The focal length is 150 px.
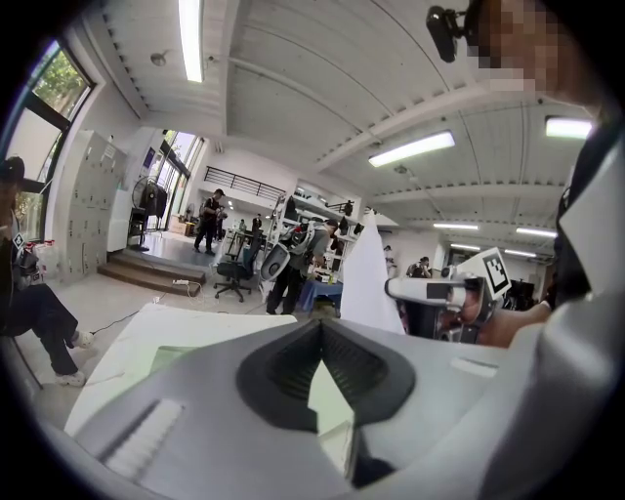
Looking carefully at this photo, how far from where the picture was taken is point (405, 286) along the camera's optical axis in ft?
0.54

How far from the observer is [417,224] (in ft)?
14.66

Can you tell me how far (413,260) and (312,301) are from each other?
501.4cm

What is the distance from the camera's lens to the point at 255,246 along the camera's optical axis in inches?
91.33

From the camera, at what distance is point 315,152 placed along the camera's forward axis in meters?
2.58

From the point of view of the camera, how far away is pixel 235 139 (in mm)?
2132

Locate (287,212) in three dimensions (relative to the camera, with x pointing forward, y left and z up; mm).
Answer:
(2344, 451, 606)

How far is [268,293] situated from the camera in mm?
2313

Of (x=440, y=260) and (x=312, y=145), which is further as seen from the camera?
(x=440, y=260)

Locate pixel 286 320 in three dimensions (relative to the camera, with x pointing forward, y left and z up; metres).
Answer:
(0.685, 0.142, -0.358)

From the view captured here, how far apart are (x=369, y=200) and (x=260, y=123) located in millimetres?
3244

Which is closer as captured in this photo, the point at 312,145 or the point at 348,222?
the point at 312,145

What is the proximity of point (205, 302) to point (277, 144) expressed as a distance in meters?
3.03

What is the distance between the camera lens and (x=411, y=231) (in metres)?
5.29

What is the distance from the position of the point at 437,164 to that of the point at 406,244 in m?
4.11

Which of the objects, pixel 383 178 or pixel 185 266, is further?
pixel 383 178

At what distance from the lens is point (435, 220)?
3.93 m

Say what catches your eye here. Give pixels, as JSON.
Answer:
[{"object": "sheet", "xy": [370, 273]}]
